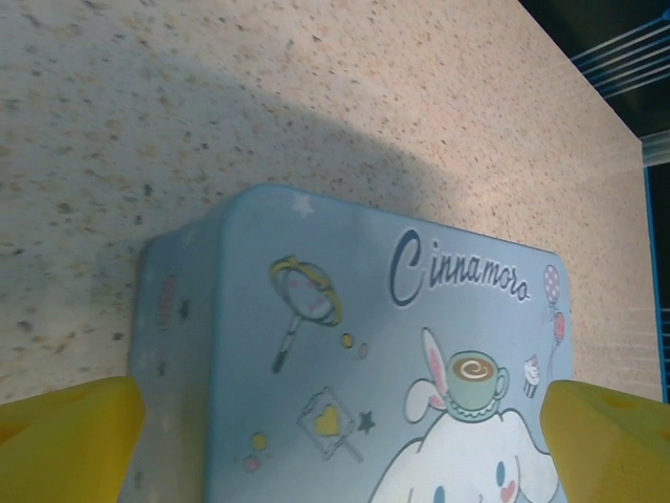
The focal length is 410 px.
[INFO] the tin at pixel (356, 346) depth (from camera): 103 millimeters
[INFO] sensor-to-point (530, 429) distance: 156 millimeters
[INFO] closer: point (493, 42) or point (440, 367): Point (440, 367)
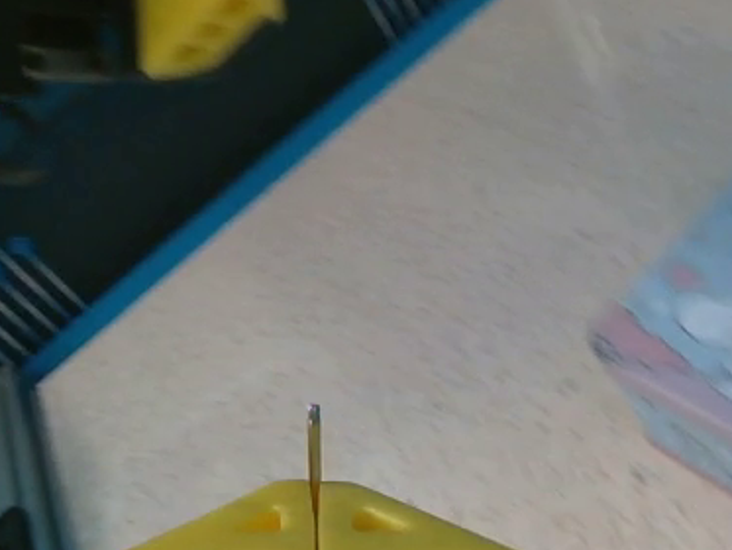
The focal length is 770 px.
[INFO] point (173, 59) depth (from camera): 205 millimeters
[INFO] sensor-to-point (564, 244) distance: 487 millimeters
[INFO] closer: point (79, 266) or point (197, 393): Point (197, 393)
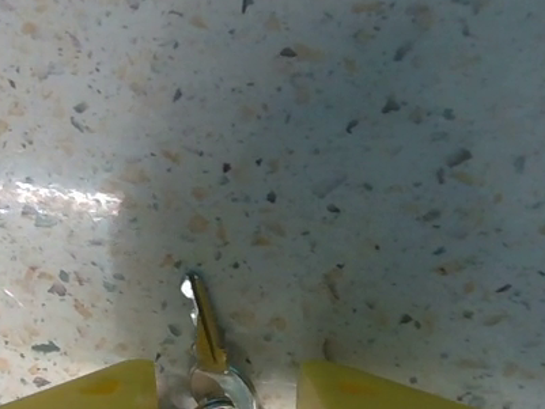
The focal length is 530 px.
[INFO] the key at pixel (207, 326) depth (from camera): 92 millimeters
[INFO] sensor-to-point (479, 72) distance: 74 millimeters
